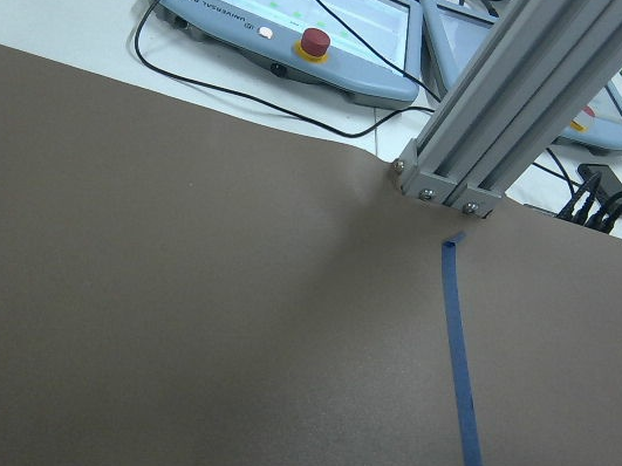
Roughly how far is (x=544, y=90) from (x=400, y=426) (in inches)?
7.46

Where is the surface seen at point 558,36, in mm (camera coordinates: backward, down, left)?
(-268, -97, -122)

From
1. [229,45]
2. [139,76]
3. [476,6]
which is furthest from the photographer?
[476,6]

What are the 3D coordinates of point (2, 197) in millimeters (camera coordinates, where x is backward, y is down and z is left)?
(-258, -17, 146)

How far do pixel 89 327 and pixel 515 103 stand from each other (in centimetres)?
24.2

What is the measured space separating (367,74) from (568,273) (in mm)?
304

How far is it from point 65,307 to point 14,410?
47 millimetres

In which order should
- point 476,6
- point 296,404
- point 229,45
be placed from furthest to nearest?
point 476,6 > point 229,45 > point 296,404

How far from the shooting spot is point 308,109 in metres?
0.554

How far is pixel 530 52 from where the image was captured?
27.9cm

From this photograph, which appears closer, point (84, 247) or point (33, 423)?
point (33, 423)

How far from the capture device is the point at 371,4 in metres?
0.672

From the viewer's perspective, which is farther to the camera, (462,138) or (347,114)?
(347,114)

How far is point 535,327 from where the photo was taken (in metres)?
0.329

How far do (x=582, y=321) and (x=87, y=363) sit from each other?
292mm

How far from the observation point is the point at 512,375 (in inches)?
11.85

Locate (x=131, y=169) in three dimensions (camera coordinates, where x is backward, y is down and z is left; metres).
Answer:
(-0.294, -0.035, 0.097)

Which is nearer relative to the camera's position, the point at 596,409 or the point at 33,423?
the point at 33,423

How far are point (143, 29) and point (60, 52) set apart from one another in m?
0.090

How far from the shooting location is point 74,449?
20.5cm

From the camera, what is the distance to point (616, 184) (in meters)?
0.647

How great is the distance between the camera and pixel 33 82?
1.007ft

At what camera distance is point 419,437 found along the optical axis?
25.8 centimetres
